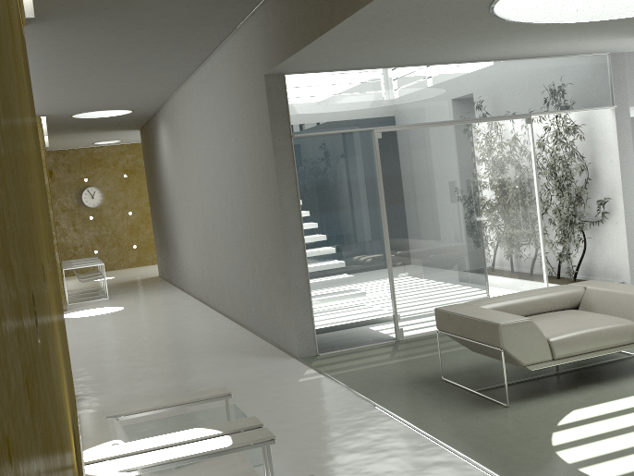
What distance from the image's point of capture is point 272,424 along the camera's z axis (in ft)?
18.9

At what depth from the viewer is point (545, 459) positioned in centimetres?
439

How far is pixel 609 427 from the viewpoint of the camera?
15.7 ft

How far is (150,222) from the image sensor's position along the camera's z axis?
73.1 ft

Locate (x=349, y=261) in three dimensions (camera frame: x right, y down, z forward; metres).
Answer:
(0.32, 0.22, 7.98)

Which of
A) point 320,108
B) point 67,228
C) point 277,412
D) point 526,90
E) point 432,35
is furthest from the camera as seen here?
point 67,228

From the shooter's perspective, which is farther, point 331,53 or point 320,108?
point 320,108

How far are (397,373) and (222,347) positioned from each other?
274 cm

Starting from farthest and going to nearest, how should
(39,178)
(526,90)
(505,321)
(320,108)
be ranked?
1. (526,90)
2. (320,108)
3. (505,321)
4. (39,178)

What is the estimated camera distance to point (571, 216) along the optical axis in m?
9.27

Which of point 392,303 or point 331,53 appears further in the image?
point 392,303

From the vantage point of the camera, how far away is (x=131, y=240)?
72.7ft

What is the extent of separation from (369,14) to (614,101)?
4521mm

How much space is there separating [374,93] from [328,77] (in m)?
0.49

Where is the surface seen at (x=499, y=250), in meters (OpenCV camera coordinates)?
(1.90, 0.13, 8.43)

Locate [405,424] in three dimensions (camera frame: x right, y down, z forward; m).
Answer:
(0.58, 1.22, 5.35)

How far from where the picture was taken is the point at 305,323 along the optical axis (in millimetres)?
7867

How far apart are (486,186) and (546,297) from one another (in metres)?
2.26

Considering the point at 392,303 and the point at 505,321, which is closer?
the point at 505,321

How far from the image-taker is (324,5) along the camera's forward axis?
5839 millimetres

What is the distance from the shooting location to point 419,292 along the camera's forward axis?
8168 millimetres

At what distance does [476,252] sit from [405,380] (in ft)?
7.49

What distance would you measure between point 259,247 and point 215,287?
3.12 meters
